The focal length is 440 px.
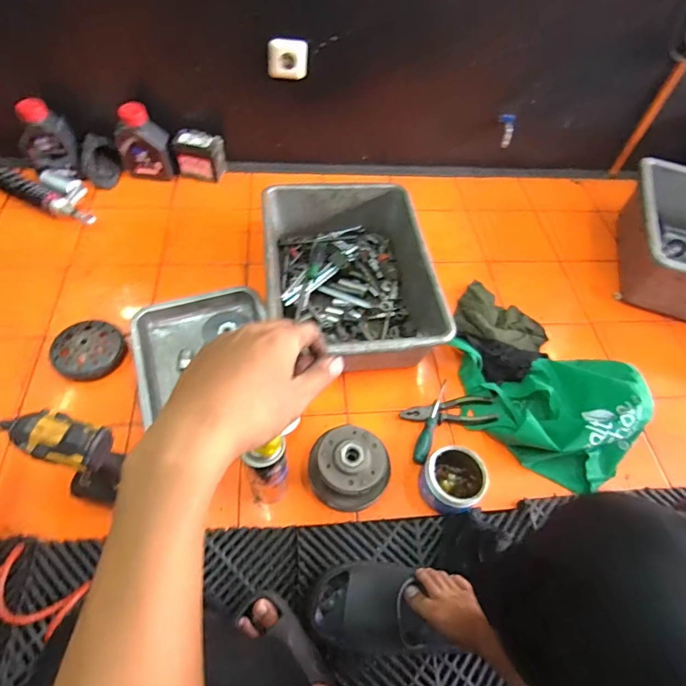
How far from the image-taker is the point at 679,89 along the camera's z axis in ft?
4.016

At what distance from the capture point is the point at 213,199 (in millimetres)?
1181

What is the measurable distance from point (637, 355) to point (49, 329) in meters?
1.329

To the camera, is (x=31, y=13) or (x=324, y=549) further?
(x=31, y=13)

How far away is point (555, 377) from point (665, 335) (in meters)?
0.357

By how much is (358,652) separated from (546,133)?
1.360 metres

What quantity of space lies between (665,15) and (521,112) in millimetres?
351

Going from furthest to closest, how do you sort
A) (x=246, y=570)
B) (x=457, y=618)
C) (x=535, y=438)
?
(x=535, y=438) → (x=246, y=570) → (x=457, y=618)

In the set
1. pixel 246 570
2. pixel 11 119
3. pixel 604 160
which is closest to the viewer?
pixel 246 570

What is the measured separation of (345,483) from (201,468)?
50.9 centimetres

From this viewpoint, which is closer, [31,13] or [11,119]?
[31,13]

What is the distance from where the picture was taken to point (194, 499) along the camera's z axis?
22.7cm

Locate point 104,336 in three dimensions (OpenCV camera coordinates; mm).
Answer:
(-476, -14, 870)

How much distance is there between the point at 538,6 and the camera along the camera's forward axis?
3.452 ft

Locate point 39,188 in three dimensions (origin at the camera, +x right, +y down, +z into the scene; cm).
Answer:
(-75.2, -38.2, 107.7)

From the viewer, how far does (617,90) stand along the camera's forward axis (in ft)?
3.850

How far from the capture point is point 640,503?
0.218 meters

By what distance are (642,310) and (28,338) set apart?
1.423 metres

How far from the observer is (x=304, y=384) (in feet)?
0.964

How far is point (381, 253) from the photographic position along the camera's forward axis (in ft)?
3.485

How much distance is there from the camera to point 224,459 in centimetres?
24.1

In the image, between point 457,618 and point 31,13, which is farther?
point 31,13

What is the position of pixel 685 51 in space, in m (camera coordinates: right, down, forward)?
(0.852, -0.725, 1.081)
